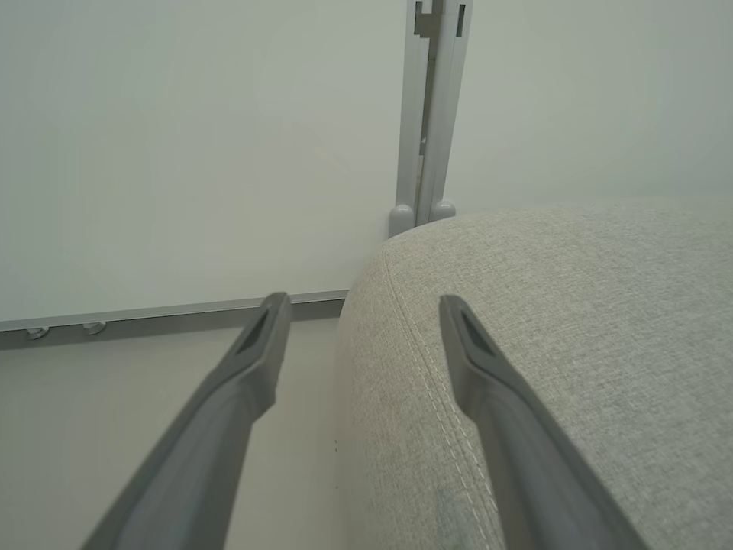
* **spatial distance the point at (212, 281) to the point at (534, 493) (inches):** 24.4
* **the point at (534, 493) camera depth (inches):** 2.4
* **the point at (30, 421) depth from viewpoint (inches):** 20.5
* **depth reading for the point at (440, 522) (inches):** 6.3
* **farther item, the point at (212, 281) vs the point at (330, 134):** point at (212, 281)
